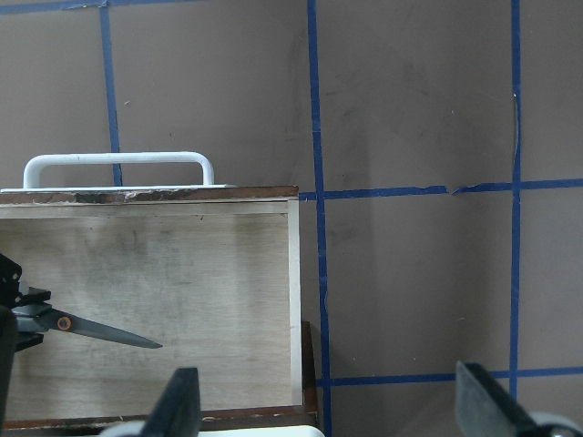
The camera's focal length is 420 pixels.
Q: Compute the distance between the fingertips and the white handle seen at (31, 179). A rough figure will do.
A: Approx. 33 cm.
